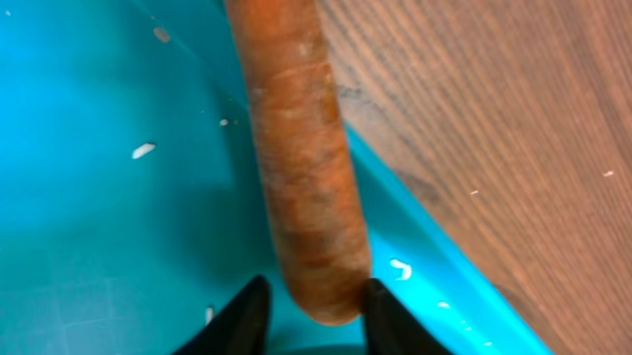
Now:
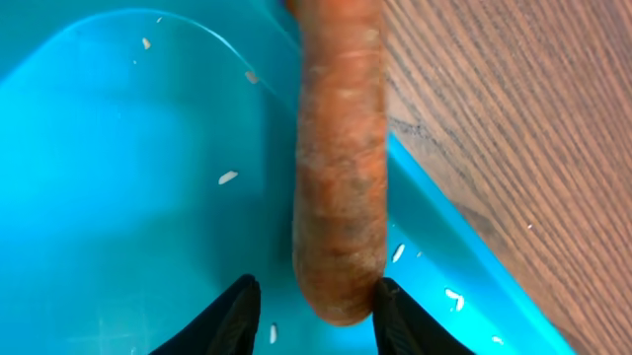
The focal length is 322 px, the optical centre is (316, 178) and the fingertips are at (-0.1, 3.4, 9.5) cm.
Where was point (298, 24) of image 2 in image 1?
out of view
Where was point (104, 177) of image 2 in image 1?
out of view
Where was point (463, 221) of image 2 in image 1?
[405, 189]
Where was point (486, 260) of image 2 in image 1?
[431, 231]
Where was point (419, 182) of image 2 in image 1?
[361, 156]
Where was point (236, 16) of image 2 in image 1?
out of view
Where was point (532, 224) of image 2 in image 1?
[478, 190]
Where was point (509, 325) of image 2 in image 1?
[454, 291]
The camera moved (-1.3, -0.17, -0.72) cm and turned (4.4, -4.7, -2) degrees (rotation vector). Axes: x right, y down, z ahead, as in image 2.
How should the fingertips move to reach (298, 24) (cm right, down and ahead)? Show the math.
Same point in image 1: out of view, so can't triangulate
Depth by eye ≈ 8.6 cm
Right of the camera = (x - centre x) * depth / focal length = (298 - 316) * 8.6 / 322 = -0.5 cm
Down from the camera = (y - centre y) * depth / focal length = (24 - 178) * 8.6 / 322 = -4.1 cm
From the fingertips = (right, down, depth) - fingertips = (-0.5, -4.1, 8.6) - (-0.1, 3.4, 9.5) = (-0.4, -7.5, -0.9) cm
Is that point where the fingertips would close? no
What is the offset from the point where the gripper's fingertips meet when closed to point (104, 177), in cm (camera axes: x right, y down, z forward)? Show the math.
Same point in image 1: out of view, so can't triangulate
Depth by eye ≈ 9.4 cm
Right of the camera = (x - centre x) * depth / focal length = (104 - 316) * 9.4 / 322 = -6.2 cm
Down from the camera = (y - centre y) * depth / focal length = (177 - 178) * 9.4 / 322 = 0.0 cm
From the fingertips = (right, down, depth) - fingertips = (-6.2, 0.0, 9.4) - (-0.1, 3.4, 9.5) = (-6.1, -3.4, -0.1) cm
Is that point where the fingertips would close? no
